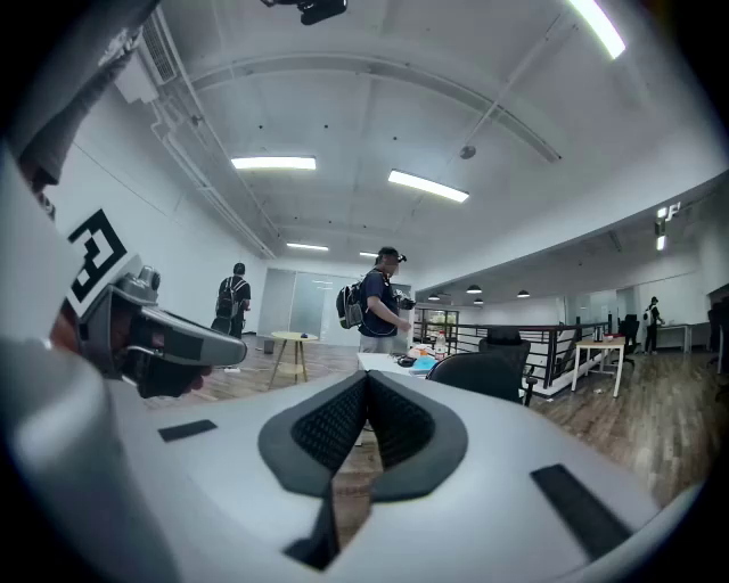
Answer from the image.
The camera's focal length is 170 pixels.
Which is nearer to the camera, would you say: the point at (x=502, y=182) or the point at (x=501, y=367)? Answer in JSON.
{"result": "point at (x=501, y=367)"}
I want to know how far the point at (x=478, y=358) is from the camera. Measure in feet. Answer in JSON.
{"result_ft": 1.7}
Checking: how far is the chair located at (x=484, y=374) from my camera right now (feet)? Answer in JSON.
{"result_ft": 1.7}
